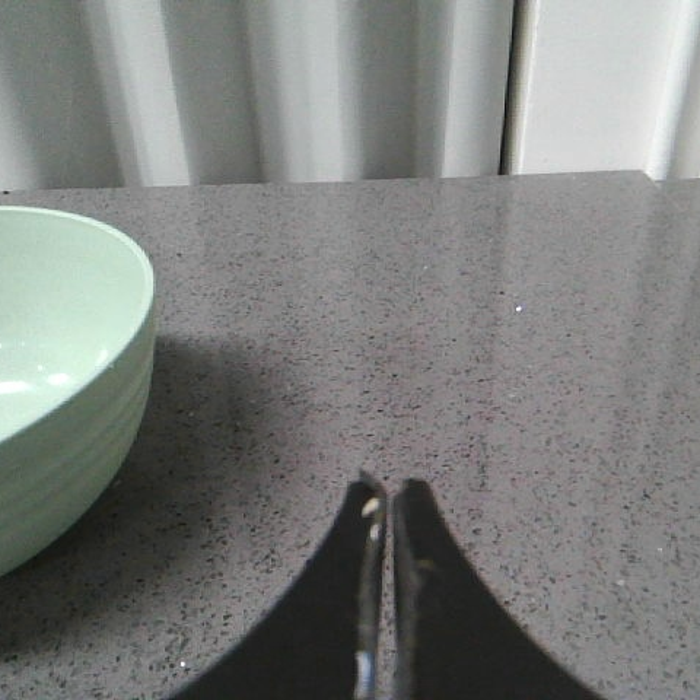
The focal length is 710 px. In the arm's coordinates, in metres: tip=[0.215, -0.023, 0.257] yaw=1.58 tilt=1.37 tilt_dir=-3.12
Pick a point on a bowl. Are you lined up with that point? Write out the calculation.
Bowl: pixel (8, 366)
Going straight down, the gripper lands: below the picture
Offset right in the picture ≈ -0.194 m
Offset up in the picture ≈ 0.215 m
Picture right, in the arm's axes = (cos(yaw), sin(yaw)) = (cos(1.58), sin(1.58)) = (-0.009, 1.000)
Picture up, in the arm's axes = (-sin(yaw), cos(yaw)) = (-1.000, -0.009)
Move = offset right * picture right + offset up * picture up = -0.194 * (-0.009, 1.000) + 0.215 * (-1.000, -0.009) = (-0.213, -0.196) m
Goal = tip + move = (0.215, -0.023) + (-0.213, -0.196) = (0.002, -0.219) m
Length of the move = sqrt((-0.213)^2 + (-0.196)^2) = 0.289 m
Lined up (within 0.02 m)? 0.289 >= 0.02, so no
